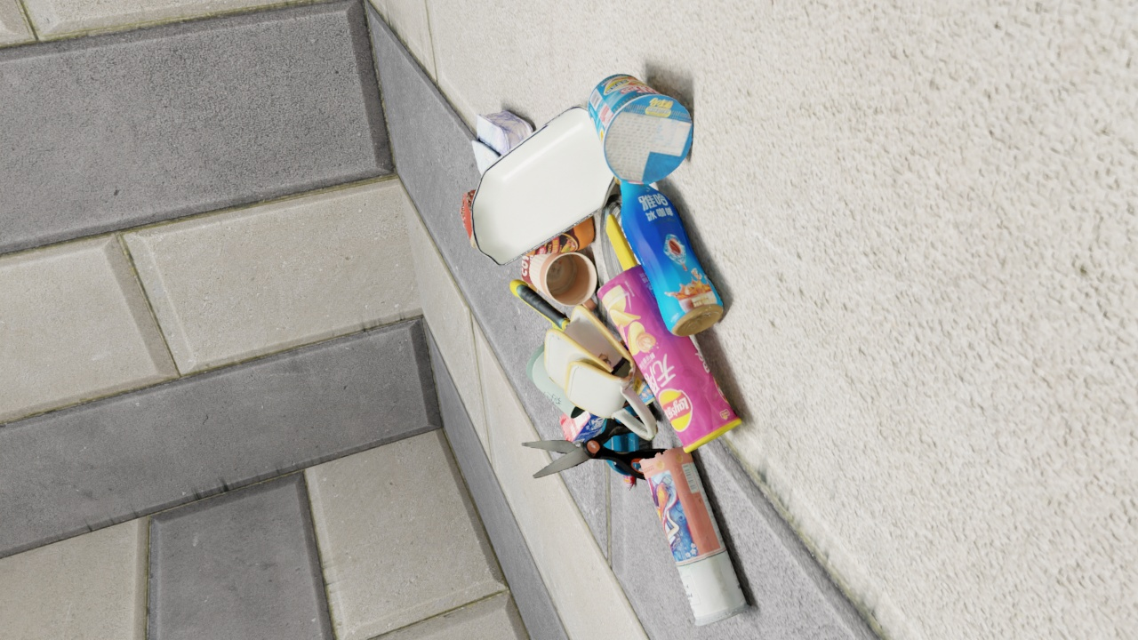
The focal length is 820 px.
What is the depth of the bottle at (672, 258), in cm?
91.2
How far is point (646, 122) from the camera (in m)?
0.827
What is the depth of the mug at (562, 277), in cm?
128.0
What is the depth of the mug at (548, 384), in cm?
124.2
